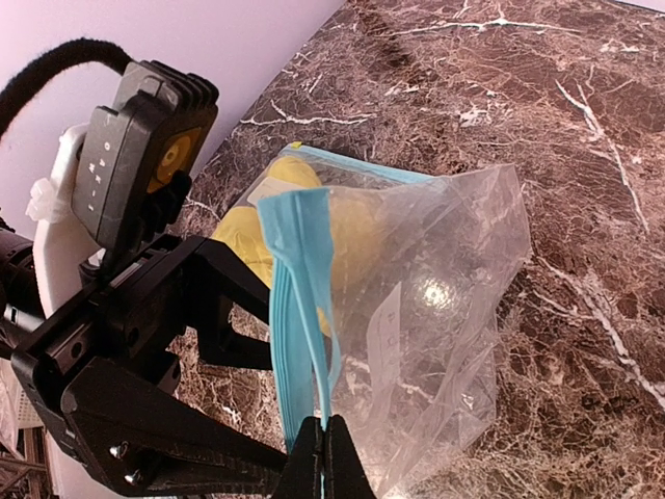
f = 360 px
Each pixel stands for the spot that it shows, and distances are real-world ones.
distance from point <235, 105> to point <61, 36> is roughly 337 mm
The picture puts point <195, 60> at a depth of 532 mm.
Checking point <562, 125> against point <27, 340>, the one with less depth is point <27, 340>.
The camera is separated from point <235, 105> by 598 mm.
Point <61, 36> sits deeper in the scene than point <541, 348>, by 184 mm.
